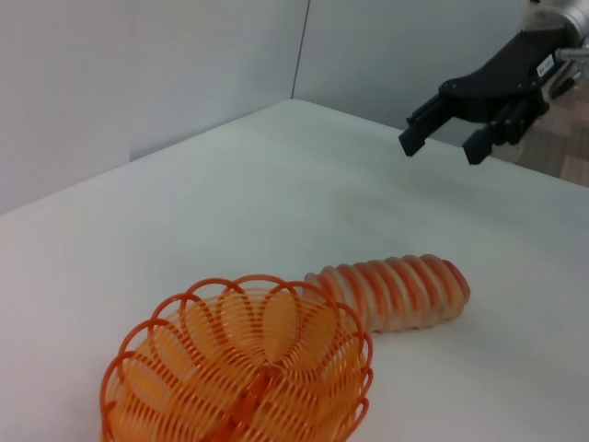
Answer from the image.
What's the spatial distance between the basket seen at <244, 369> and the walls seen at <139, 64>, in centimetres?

About 34.2 centimetres apart.

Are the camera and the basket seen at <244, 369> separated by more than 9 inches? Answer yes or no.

Yes

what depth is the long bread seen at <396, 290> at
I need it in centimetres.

Close to 40.1 centimetres.

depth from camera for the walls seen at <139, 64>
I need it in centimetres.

Maybe 55.3 centimetres.

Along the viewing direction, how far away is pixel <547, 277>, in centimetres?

Roughly 52.4 centimetres.

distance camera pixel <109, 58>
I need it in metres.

Its depth is about 0.513 metres.

